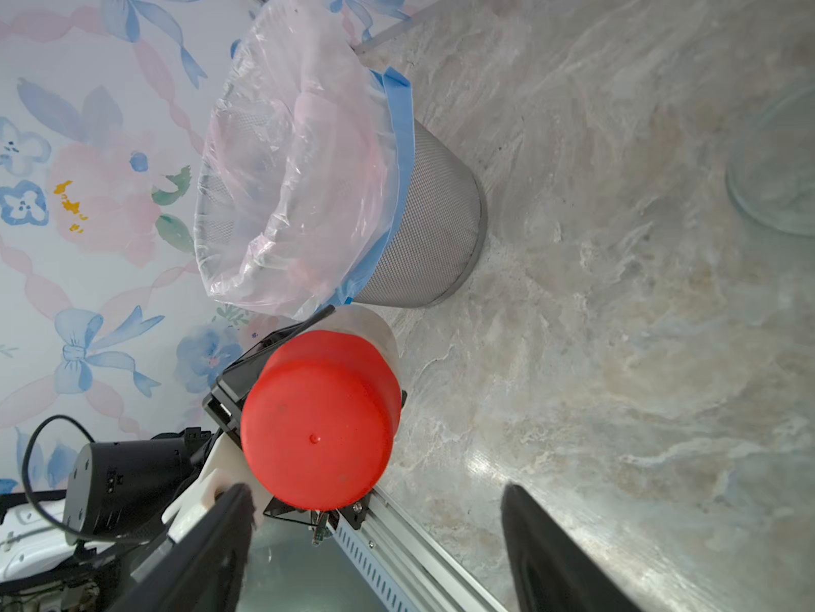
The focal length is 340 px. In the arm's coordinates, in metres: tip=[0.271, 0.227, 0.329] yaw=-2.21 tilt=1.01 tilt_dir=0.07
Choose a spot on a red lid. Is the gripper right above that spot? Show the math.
Red lid: at (322, 406)
Spot straight below the gripper: (637, 431)
Offset right in the picture ≈ -0.038 m
Offset up in the picture ≈ 0.023 m
Picture right, in the arm's axes = (cos(yaw), sin(yaw)) = (cos(-2.21), sin(-2.21)) = (-0.597, -0.803)
Picture up, in the arm's axes = (-sin(yaw), cos(yaw)) = (0.803, -0.597)
Move = offset right × picture right + offset up × picture up = -0.038 × (-0.597, -0.803) + 0.023 × (0.803, -0.597) = (0.041, 0.017) m
New position = tip + move = (0.271, 0.227) + (0.041, 0.017) = (0.312, 0.244) m
Length of the move = √(0.041² + 0.017²) = 0.044 m
Lined up (within 0.02 m)? 0.044 ≥ 0.02, so no
